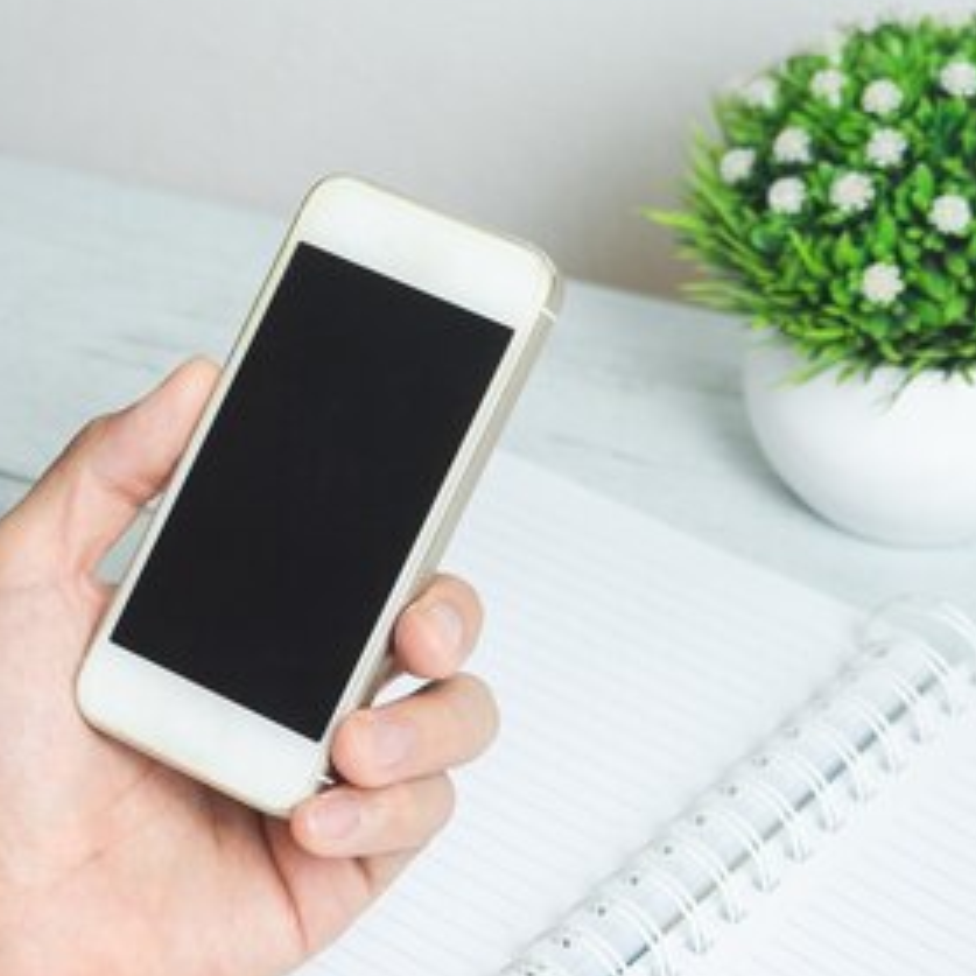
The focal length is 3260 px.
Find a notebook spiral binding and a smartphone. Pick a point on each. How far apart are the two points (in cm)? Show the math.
Notebook spiral binding: at (701, 872), depth: about 68.5 cm
Smartphone: at (316, 488), depth: about 66.4 cm
Offset in the image plane: about 11.5 cm
Depth offset = 68.5 - 66.4 = 2.1 cm
Total distance = sqrt(offset in the image plane^2 + depth offset^2) = sqrt(11.5^2 + 2.1^2) = 11.7 cm
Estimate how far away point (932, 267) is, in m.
0.744
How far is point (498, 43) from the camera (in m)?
0.901
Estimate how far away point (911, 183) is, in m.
0.743
